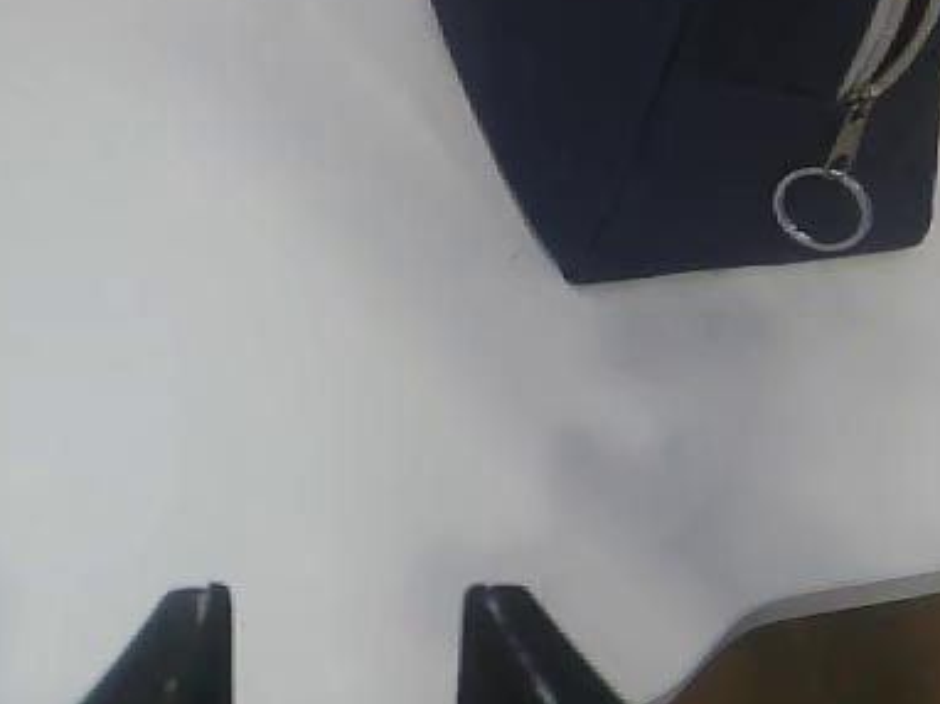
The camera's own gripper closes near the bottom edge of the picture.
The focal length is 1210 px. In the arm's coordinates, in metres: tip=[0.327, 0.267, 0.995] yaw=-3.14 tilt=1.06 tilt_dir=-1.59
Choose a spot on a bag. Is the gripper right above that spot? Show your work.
Bag: at (700, 3)
Going straight down, the gripper lands: below the image
Error right in the image ≈ 0.105 m
Error up in the image ≈ 0.244 m
Image right, in the arm's axes = (cos(yaw), sin(yaw)) = (cos(-3.14), sin(-3.14)) = (-1.000, -0.002)
Image up, in the arm's axes = (-sin(yaw), cos(yaw)) = (0.002, -1.000)
Move = error right · image right + error up · image up = 0.105 · (-1.000, -0.002) + 0.244 · (0.002, -1.000) = (-0.105, -0.244) m
Goal = tip + move = (0.327, 0.267) + (-0.105, -0.244) = (0.222, 0.023) m
Distance to move = √((-0.105)² + (-0.244)²) = 0.266 m
Lined up (within 0.02 m)? 0.266 ≥ 0.02, so no
